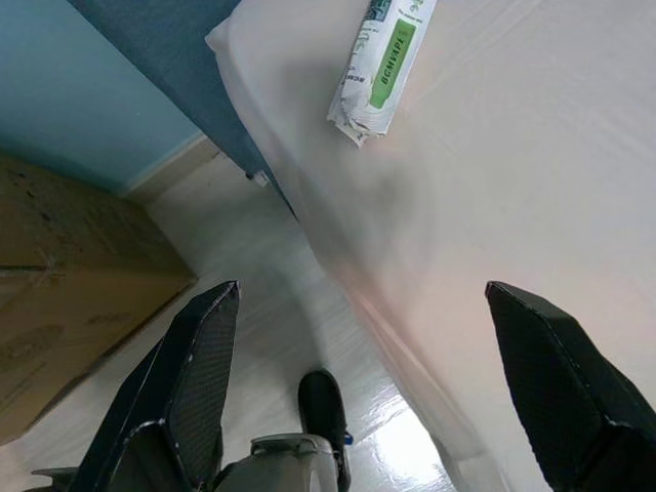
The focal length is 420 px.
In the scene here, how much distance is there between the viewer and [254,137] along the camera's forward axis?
366mm

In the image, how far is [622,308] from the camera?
240mm

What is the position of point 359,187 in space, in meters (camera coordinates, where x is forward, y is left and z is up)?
(0.295, -0.022, 0.037)

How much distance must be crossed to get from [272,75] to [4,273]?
0.947 ft

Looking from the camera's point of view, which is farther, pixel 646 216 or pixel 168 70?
pixel 168 70

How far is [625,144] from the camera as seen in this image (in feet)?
0.873

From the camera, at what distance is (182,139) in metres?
0.726

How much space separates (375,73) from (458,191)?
0.106 meters

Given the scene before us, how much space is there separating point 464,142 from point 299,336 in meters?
0.494

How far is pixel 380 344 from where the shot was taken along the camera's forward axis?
31.3 cm

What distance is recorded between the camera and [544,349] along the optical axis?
0.081 m

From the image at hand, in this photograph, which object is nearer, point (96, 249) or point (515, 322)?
point (515, 322)

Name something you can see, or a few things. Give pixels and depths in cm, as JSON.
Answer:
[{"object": "packet", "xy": [380, 68], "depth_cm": 30.3}]

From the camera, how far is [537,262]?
0.255 meters

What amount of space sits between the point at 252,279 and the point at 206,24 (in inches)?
17.36

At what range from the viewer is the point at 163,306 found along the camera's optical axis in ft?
2.530

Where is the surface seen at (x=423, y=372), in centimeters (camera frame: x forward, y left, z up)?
(26.7, -6.2, -8.6)

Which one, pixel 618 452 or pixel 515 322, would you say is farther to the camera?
pixel 515 322
